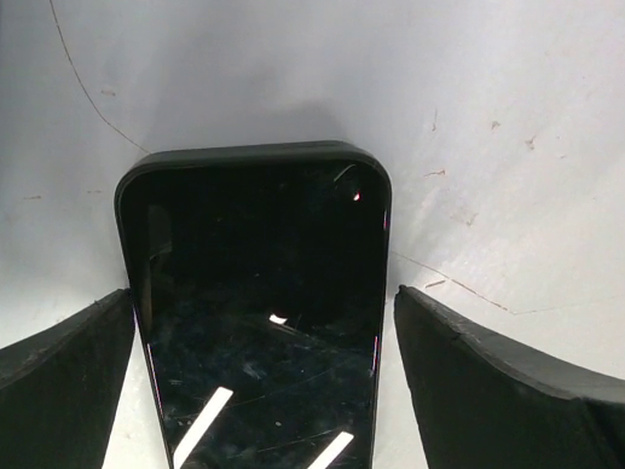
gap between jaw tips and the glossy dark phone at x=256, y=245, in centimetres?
2.7 centimetres
